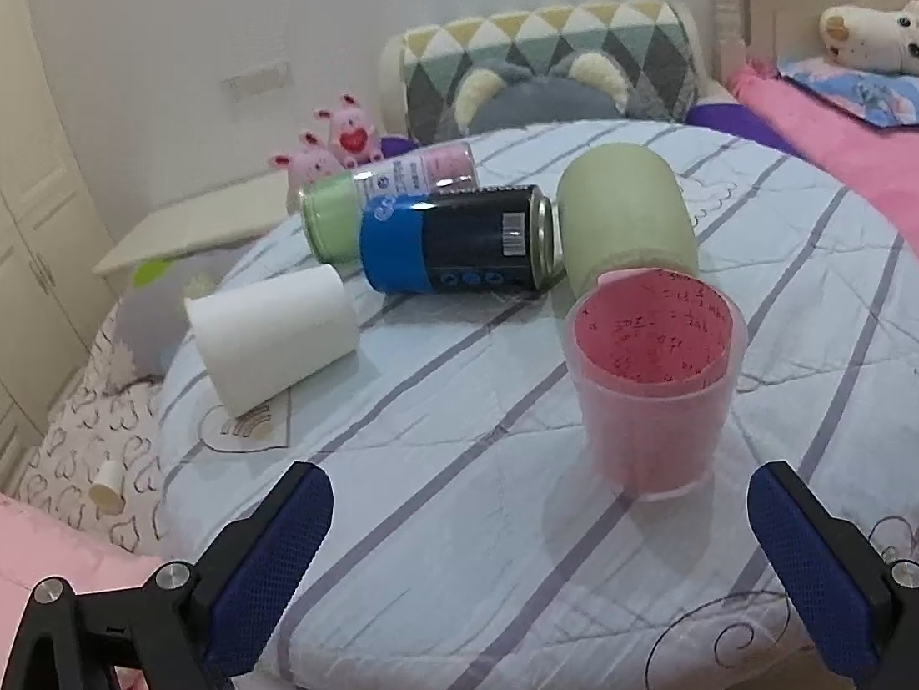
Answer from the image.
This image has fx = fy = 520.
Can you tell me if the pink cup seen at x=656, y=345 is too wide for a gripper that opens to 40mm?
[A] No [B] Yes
B
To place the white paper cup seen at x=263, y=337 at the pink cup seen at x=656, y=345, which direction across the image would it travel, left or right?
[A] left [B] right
B
